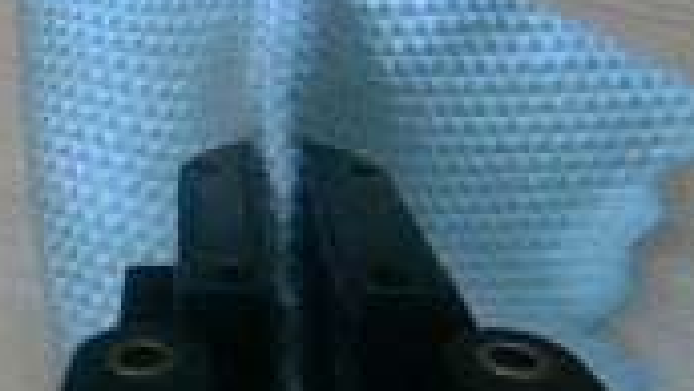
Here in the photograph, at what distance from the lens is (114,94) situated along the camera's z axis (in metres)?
0.13

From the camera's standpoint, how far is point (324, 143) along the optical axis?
0.382ft

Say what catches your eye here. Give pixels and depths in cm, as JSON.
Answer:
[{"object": "pale blue textured cloth", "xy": [361, 78], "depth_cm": 12.7}]

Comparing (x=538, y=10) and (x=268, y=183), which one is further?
(x=538, y=10)

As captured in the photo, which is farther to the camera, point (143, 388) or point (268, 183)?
point (268, 183)

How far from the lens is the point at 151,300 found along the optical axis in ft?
0.29

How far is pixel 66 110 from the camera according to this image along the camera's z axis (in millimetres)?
129

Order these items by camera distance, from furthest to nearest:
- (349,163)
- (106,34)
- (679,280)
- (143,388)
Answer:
(679,280), (106,34), (349,163), (143,388)

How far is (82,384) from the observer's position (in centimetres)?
6.7

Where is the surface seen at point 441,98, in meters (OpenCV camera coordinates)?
(0.013, -0.014, 0.135)

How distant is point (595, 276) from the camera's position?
0.14 metres

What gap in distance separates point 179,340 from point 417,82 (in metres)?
0.07

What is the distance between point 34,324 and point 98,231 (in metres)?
0.03

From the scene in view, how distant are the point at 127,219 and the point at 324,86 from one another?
3.3 centimetres

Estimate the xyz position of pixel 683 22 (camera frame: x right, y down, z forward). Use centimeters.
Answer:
(6.2, -3.3, 17.9)

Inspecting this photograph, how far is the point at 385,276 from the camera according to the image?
0.08 metres

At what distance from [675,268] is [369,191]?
0.239ft

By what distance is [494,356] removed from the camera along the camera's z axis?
0.08 m
